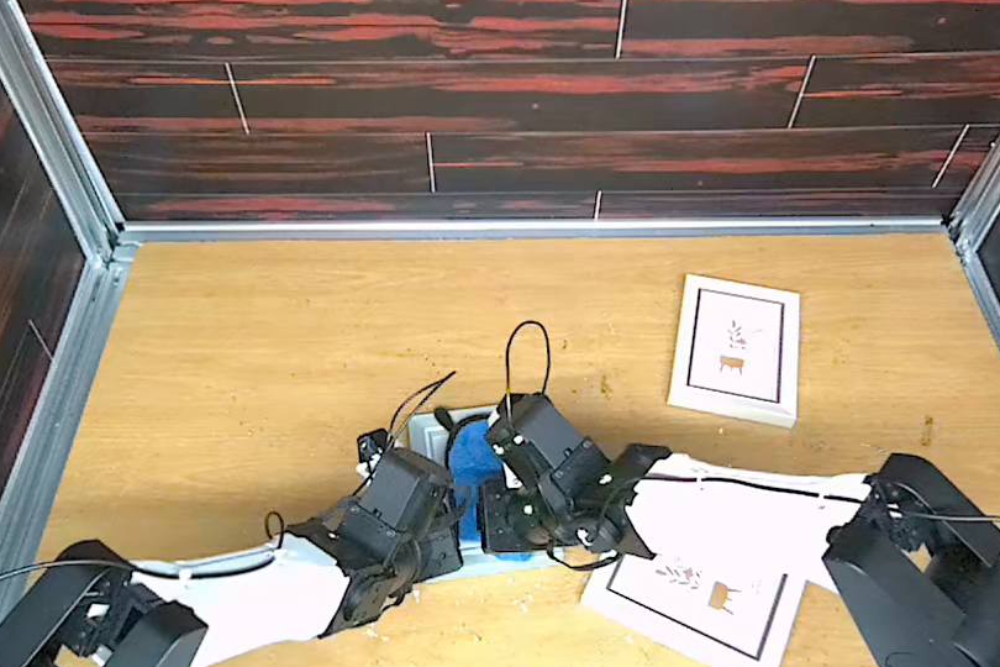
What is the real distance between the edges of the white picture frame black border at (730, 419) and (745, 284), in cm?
18.4
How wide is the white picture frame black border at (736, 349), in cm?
14.7
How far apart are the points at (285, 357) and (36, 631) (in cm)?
65.2
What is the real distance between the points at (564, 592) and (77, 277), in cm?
78.6
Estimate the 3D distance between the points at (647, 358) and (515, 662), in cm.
40.1
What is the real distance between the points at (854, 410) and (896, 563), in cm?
59.3
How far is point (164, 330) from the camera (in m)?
1.137
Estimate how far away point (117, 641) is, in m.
0.500
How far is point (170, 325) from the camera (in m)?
1.141
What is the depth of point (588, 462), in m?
0.741
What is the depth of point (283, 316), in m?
1.148
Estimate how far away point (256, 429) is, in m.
1.038
